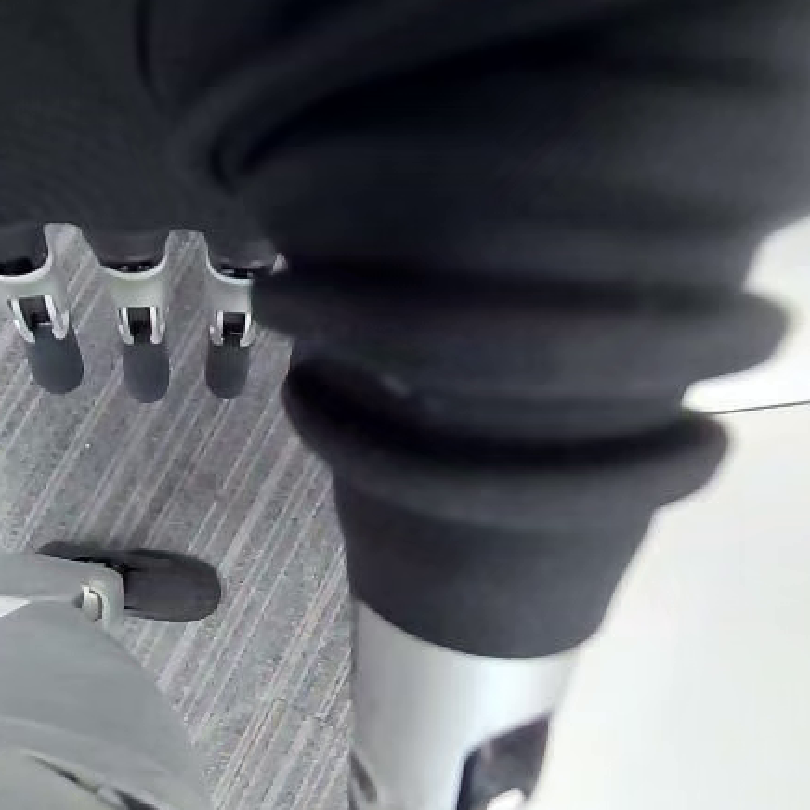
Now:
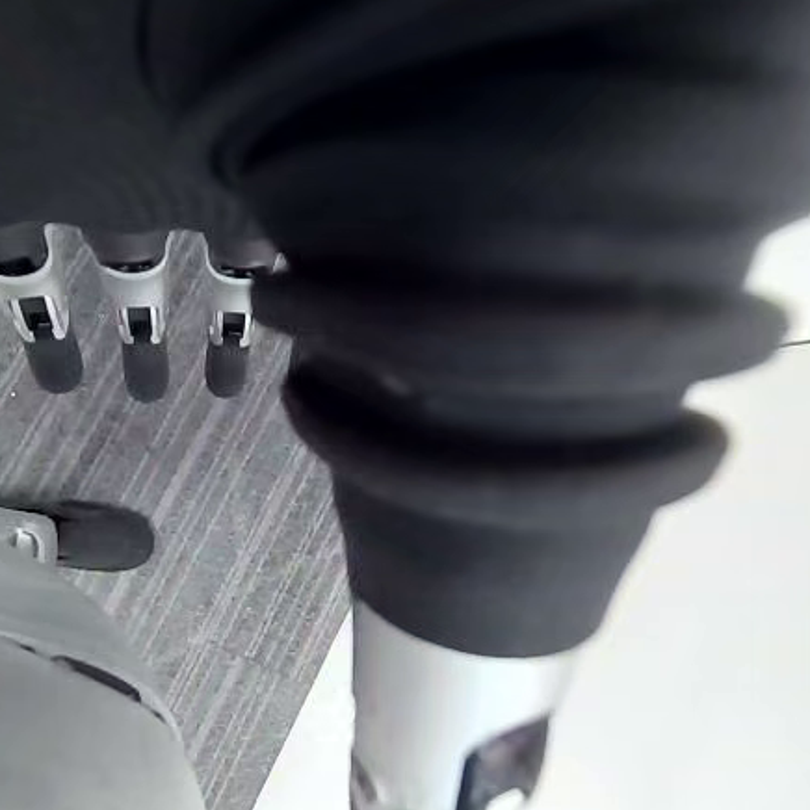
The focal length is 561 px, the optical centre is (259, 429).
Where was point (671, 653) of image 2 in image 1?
[808, 738]
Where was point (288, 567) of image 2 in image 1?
hidden
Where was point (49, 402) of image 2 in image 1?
[120, 452]
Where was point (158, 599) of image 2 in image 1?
[225, 651]
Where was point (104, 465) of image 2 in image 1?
[173, 513]
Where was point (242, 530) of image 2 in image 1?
[312, 581]
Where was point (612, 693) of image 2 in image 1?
[738, 784]
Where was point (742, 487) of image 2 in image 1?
out of view
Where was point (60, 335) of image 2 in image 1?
on the gripper
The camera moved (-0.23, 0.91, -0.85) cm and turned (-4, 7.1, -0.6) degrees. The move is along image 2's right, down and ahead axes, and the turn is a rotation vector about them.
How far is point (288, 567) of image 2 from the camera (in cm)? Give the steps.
Match in image 1: hidden, so can't triangulate
Depth by eye: about 65.1 cm
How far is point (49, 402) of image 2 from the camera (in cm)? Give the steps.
Match in image 1: (120, 452)
Lens distortion: small
Without the rotation = (120, 452) rotated by (4, -7.1, 0.6) degrees = (43, 411)
Shift in y = 411 - 402 = 9 px, too small to triangulate
Depth by eye: about 55.3 cm
